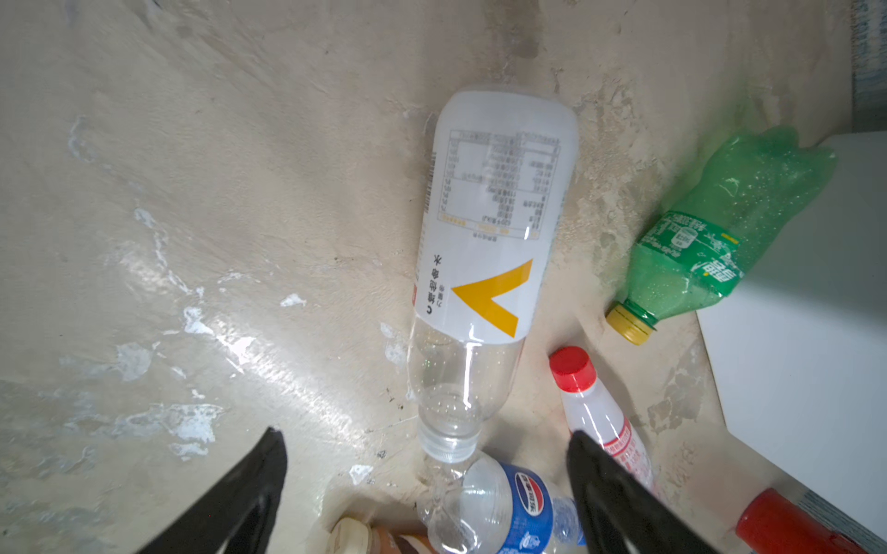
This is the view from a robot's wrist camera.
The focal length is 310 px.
Query: If the robot finishes with the white-label bottle @ 506,137 and moves on to the green bottle @ 762,177, is its sideways motion in the image to the left or right?
Result: right
Query: The arm must reach the green bottle @ 762,177, starting from the white-label bottle @ 506,137; which direction across the image is that, right or left?
Result: right
Query: With only the camera's flash lighting them and equally reflective surfaces, which should I tell someone will look dimmer, the green bottle @ 762,177 or the white-label bottle @ 506,137?
Result: the green bottle
Query: If the two were slid sideways, each keeping its distance from the camera, until they overlapped in the picture, which of the white-label bottle @ 506,137 or the green bottle @ 762,177 would be on top?
Result: the white-label bottle
